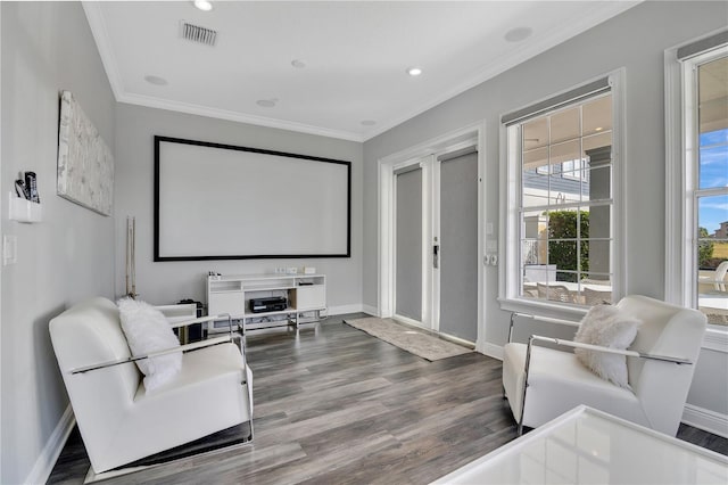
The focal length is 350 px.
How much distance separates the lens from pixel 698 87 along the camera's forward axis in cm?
229

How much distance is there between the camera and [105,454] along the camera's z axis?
177cm

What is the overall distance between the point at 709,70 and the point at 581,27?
0.94 m

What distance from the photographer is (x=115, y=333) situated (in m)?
1.90

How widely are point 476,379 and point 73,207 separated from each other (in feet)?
10.9

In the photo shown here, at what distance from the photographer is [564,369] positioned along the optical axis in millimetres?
2154

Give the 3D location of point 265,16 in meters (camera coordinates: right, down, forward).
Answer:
(-0.78, -1.79, 2.77)

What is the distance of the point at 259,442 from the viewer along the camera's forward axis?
209cm

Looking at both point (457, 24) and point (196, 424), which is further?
point (457, 24)

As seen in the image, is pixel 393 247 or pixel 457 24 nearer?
pixel 457 24

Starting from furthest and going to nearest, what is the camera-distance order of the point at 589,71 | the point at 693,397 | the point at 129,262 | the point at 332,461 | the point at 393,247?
the point at 393,247 → the point at 129,262 → the point at 589,71 → the point at 693,397 → the point at 332,461

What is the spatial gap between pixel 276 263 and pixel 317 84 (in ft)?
8.17

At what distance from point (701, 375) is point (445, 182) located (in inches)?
117

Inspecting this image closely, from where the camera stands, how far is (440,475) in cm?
178

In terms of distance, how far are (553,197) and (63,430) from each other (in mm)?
3951

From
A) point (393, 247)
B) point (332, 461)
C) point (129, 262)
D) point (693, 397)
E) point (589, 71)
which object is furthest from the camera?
point (393, 247)

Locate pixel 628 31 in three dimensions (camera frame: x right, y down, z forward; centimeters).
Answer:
(192, -153, 254)

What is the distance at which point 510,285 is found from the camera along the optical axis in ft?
11.2

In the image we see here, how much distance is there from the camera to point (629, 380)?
2002mm

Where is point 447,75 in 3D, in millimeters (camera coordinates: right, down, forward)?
(894, -1782, 3738)

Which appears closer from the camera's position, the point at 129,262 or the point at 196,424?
the point at 196,424

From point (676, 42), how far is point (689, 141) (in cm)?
66

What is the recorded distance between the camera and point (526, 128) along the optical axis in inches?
134
